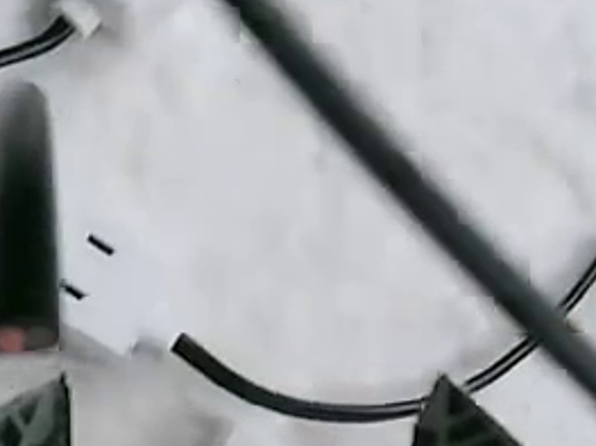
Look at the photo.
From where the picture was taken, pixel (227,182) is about 23 cm away.
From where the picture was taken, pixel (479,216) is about 24 cm away.
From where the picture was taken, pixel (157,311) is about 22 cm away.
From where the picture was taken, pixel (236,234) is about 23 cm away.
